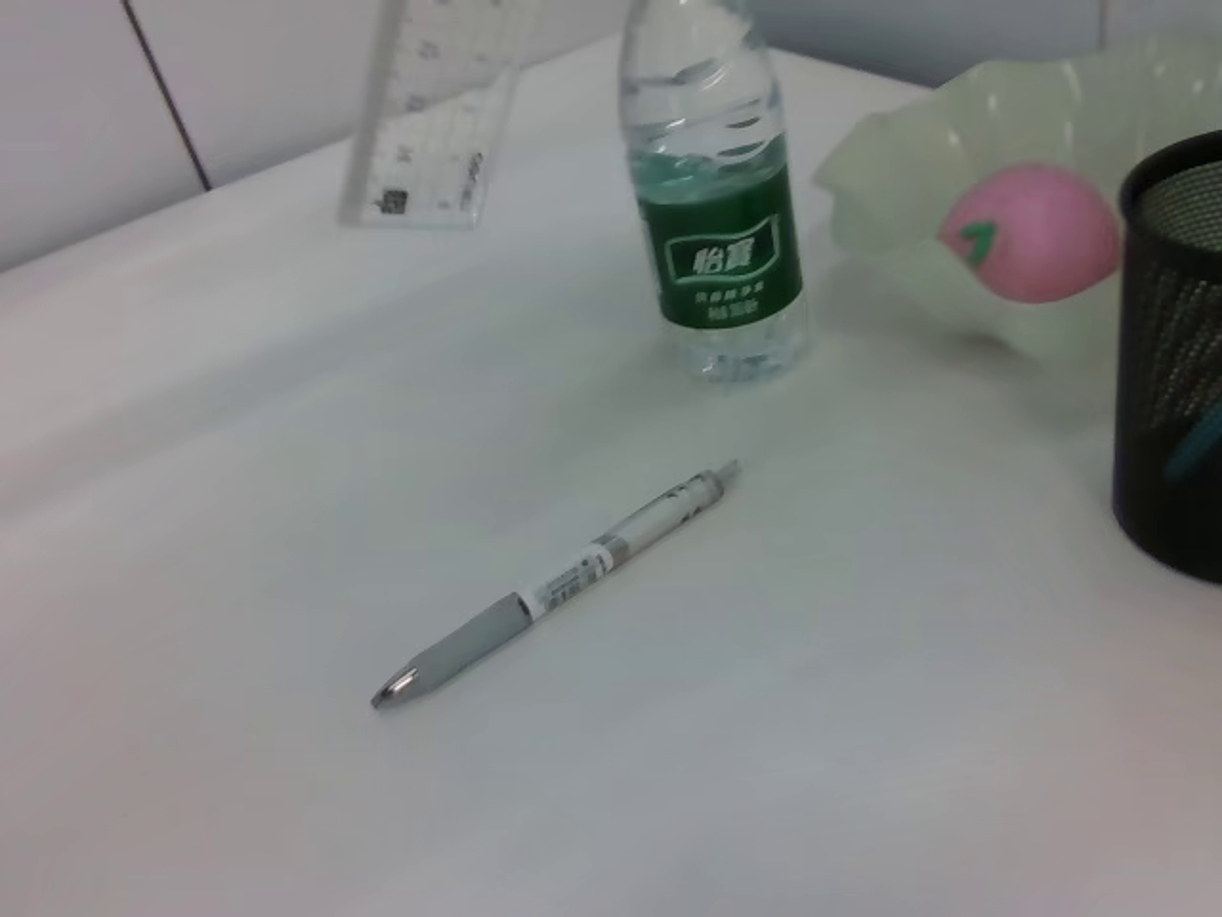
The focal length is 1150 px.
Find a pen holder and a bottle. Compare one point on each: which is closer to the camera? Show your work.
Pen holder: at (1175, 365), depth ≈ 30.2 cm
Bottle: at (716, 191), depth ≈ 42.0 cm
Comparison: 30.2 < 42.0
Closer to the camera: pen holder
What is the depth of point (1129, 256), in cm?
30.4
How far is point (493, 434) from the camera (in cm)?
48.1
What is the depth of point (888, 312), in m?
0.49
